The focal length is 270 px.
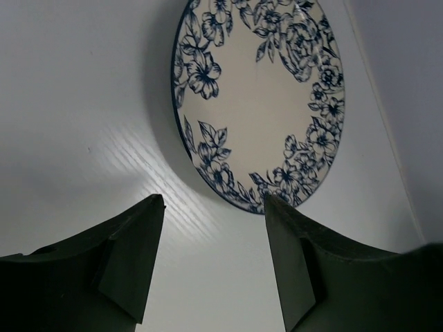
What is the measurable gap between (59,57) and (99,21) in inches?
1.35

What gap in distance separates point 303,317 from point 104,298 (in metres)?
0.058

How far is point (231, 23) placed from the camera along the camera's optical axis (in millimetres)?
219

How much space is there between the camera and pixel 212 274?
0.235 metres

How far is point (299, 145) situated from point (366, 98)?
180mm

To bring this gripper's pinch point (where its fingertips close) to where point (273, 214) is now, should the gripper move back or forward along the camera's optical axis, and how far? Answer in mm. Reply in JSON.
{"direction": "back", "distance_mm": 25}

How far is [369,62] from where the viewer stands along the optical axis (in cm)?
39.2

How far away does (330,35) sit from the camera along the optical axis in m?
0.280

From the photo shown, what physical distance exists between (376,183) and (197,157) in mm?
348

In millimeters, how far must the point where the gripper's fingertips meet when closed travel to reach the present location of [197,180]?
72

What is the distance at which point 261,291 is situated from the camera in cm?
27.6

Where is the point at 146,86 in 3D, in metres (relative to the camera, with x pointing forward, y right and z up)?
(0.187, -0.053, 0.058)

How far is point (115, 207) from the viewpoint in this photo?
0.180m

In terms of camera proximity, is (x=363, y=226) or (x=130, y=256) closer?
(x=130, y=256)

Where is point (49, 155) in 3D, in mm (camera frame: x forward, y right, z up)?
(155, -100, 8)

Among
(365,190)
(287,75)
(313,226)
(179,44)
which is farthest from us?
(365,190)

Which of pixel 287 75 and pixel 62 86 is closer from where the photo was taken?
pixel 62 86

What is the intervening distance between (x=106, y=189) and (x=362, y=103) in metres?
0.357

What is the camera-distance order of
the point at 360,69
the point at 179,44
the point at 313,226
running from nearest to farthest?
the point at 313,226, the point at 179,44, the point at 360,69

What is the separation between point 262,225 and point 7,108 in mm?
218

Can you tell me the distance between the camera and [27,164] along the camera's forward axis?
0.487 feet

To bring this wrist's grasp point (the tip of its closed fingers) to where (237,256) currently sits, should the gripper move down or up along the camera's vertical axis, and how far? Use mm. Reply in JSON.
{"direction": "down", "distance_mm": 64}

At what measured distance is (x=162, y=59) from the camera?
19.3 centimetres

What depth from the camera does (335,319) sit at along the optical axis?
6.3 cm

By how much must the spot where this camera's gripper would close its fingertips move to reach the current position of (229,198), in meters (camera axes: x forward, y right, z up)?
(0.062, 0.011, -0.006)

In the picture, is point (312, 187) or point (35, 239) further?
point (312, 187)

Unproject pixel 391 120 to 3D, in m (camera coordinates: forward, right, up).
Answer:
(0.447, 0.281, 0.082)
